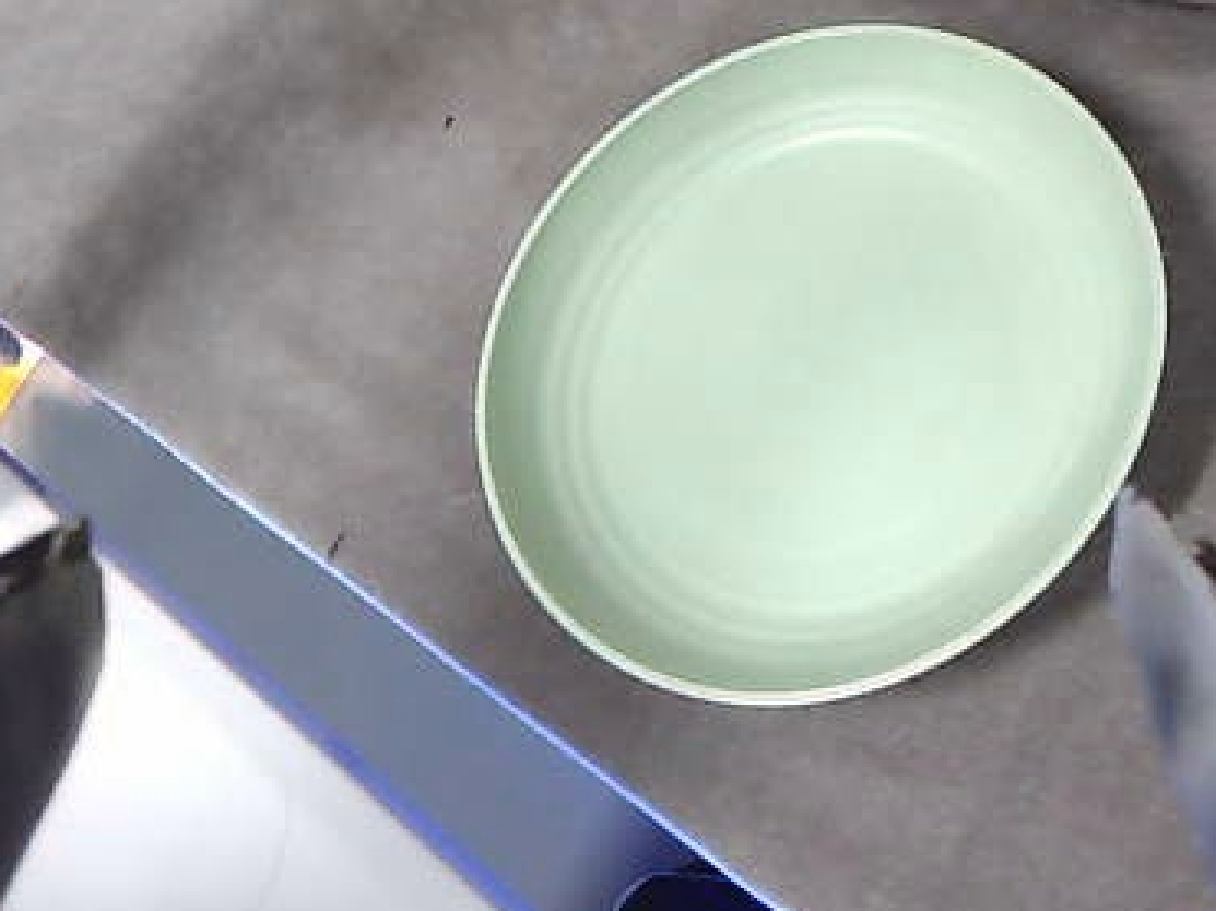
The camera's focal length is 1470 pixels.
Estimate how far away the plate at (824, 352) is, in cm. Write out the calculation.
True size ≈ 19.6 cm
Edges: (563, 624), (1082, 105)
Size in the image = √((1082 − 563)² + (624 − 105)²) = 734 px
Depth = focal length × true size / size in the image = 1470 × 19.6 / 734 = 39.3 cm
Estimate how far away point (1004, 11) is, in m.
0.443
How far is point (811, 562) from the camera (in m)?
0.391
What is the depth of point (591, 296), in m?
0.451
